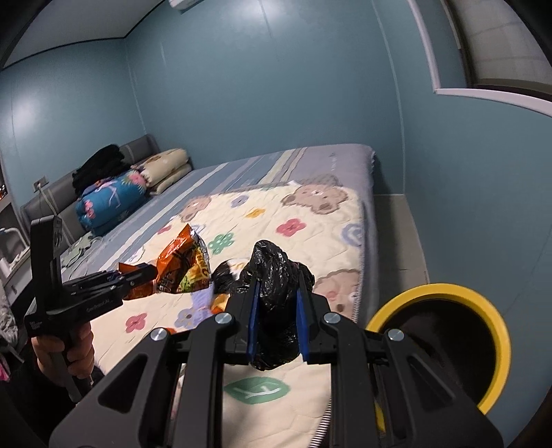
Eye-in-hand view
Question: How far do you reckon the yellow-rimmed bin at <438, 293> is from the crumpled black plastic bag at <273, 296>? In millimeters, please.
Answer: approximately 339 millimetres

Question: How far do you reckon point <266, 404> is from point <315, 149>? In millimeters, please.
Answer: approximately 1578 millimetres

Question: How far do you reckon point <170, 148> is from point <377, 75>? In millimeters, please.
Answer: approximately 2248 millimetres

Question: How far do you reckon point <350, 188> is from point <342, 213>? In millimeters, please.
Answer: approximately 258 millimetres

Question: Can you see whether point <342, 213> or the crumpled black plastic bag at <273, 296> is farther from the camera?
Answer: point <342, 213>

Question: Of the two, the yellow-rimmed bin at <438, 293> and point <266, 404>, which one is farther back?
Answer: the yellow-rimmed bin at <438, 293>

